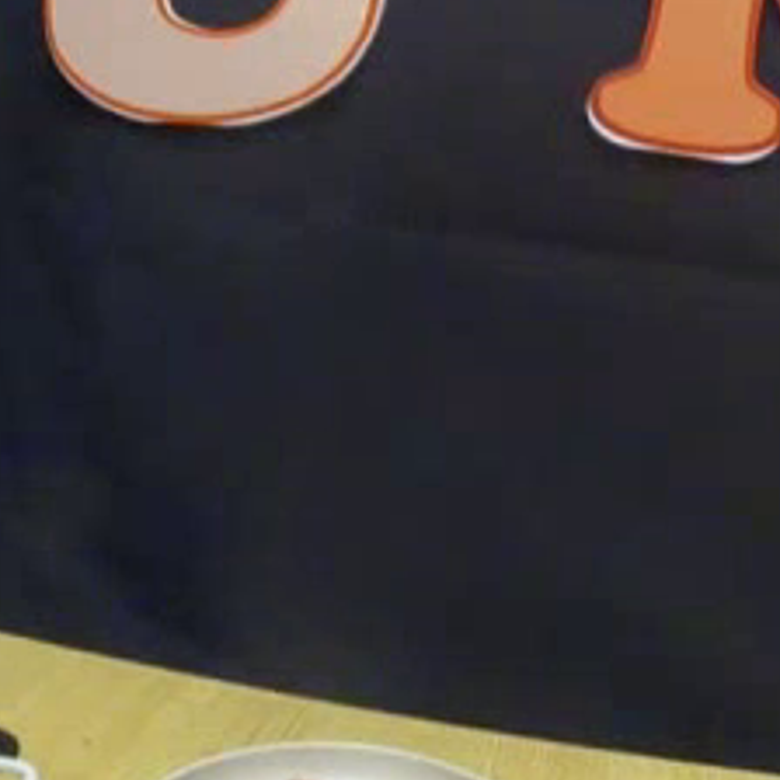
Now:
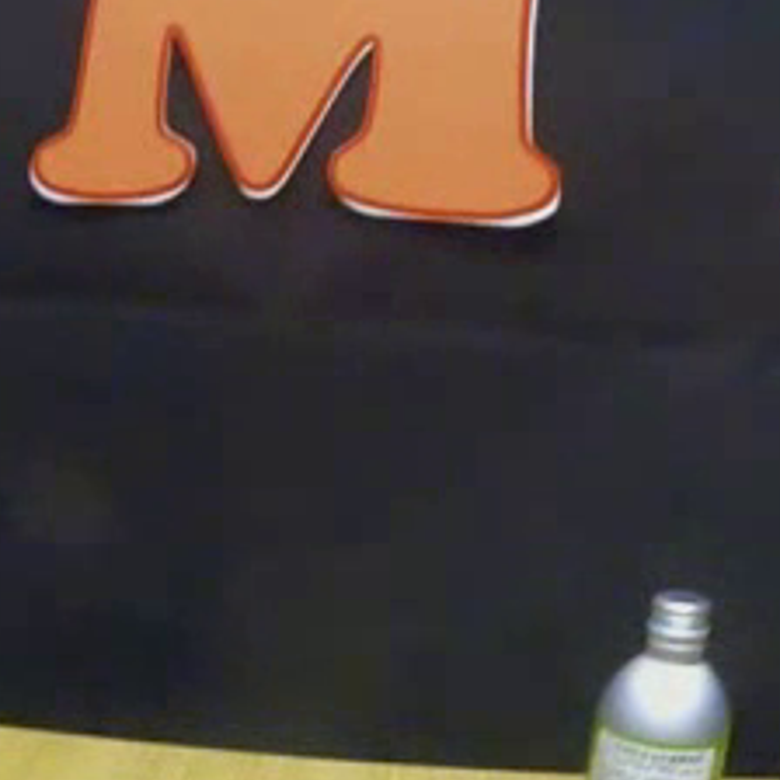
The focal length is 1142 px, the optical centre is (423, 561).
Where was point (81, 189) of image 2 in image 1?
[650, 136]
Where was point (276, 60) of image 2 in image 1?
out of view
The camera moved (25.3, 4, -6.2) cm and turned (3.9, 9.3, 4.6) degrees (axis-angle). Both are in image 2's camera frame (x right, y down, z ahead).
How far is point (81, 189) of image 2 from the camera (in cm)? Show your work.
Match in image 1: (650, 136)
Lens distortion: too large to triangulate
Depth: about 76.0 cm
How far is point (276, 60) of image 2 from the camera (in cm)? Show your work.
Match in image 1: out of view, so can't triangulate
Depth: about 71.6 cm
